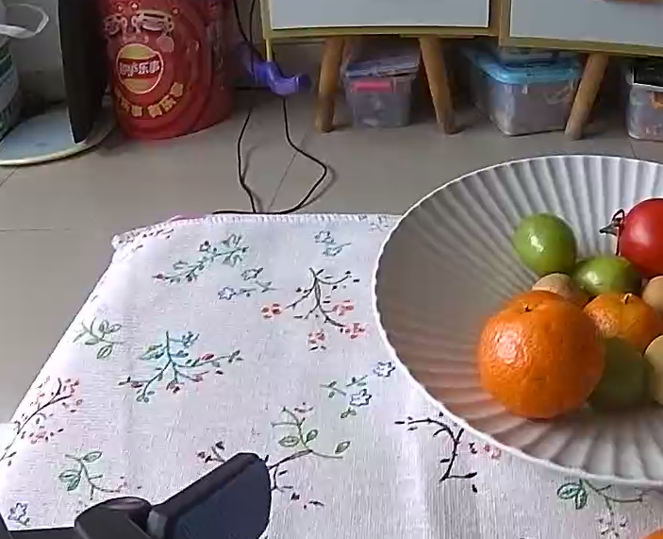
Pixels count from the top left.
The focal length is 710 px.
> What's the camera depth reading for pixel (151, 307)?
0.350 meters
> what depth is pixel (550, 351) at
0.214 meters
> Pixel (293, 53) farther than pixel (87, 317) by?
0.846 meters
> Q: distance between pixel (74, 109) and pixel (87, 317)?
0.986 meters
